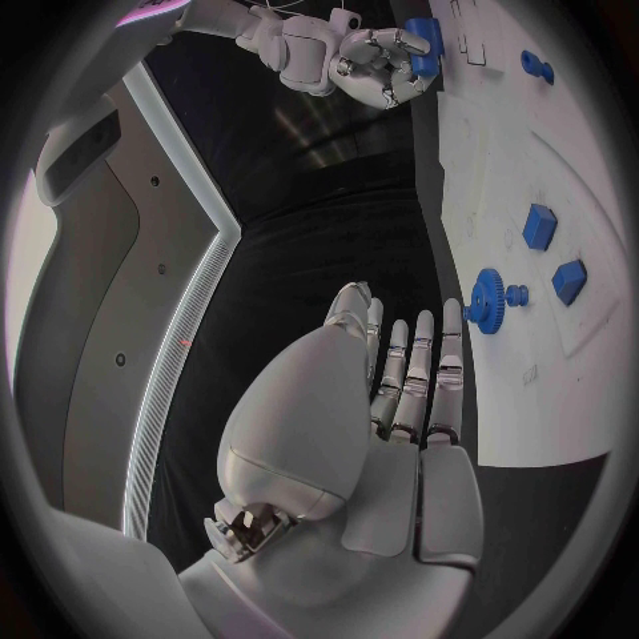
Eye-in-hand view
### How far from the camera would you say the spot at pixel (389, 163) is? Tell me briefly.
83.8 centimeters.

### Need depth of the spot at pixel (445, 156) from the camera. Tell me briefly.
20.4 centimeters, roughly.

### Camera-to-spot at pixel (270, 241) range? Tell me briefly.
That's 118.2 centimeters.

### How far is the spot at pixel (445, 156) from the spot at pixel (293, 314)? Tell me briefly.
~72.2 centimeters

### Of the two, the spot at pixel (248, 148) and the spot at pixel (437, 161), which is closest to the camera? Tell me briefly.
the spot at pixel (437, 161)

